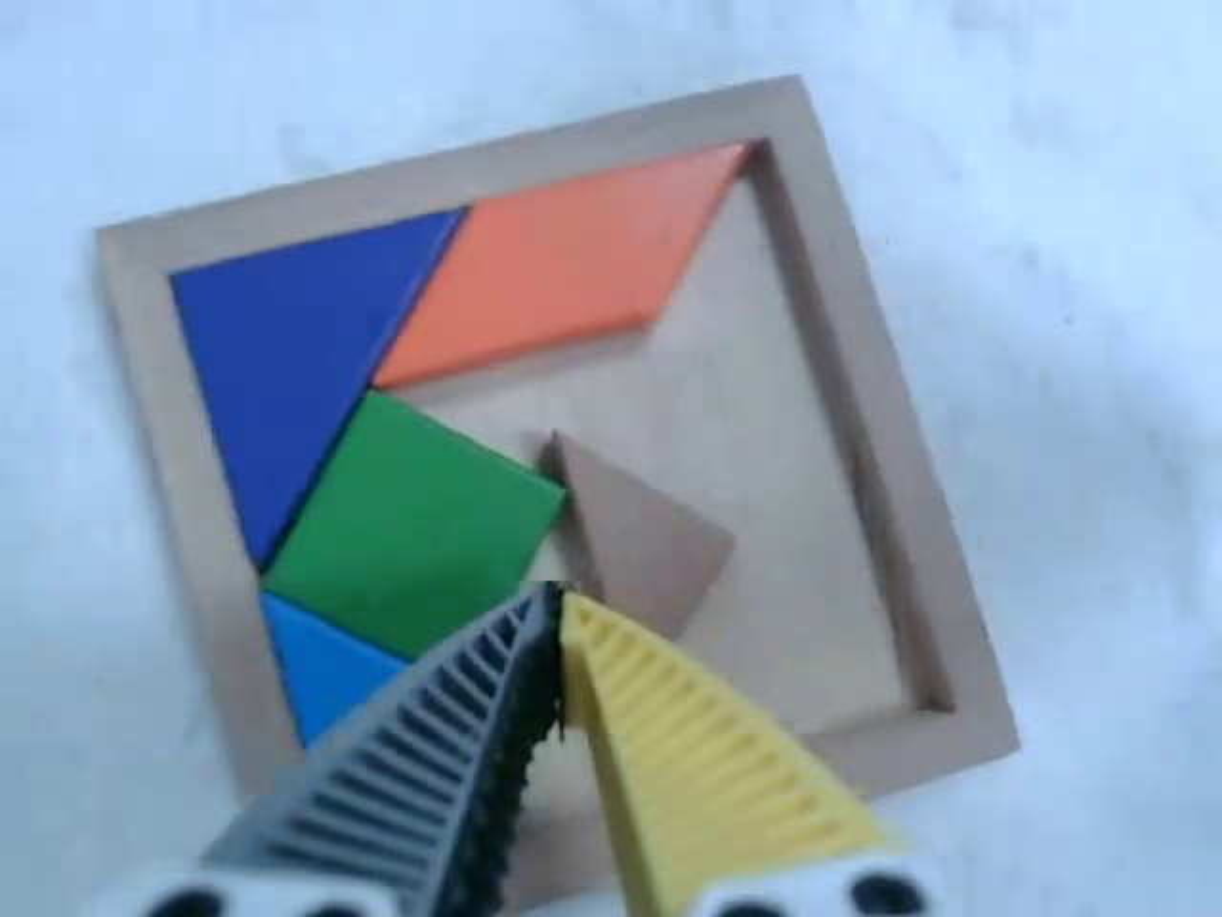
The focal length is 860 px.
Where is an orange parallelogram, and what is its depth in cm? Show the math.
Position in the image: (564, 258)
Edges: (541, 185), (579, 339)
Size in the image = sqrt((579 - 541)^2 + (339 - 185)^2) = 159 px
Actual size ≈ 2.7 cm
Distance = focal length * actual size / size in the image = 860 * 2.7 / 159 = 14.6 cm
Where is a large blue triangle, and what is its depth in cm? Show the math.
Position in the image: (289, 352)
Edges: (172, 282), (363, 390)
Size in the image = sqrt((363 - 172)^2 + (390 - 282)^2) = 219 px
Actual size ≈ 3.5 cm
Distance = focal length * actual size / size in the image = 860 * 3.5 / 219 = 13.7 cm
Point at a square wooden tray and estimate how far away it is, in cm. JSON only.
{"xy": [863, 383], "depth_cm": 15.2}
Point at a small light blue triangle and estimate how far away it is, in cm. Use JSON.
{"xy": [327, 660], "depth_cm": 13.6}
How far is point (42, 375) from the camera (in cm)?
14.3
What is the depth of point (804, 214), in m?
0.15
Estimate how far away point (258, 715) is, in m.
0.14
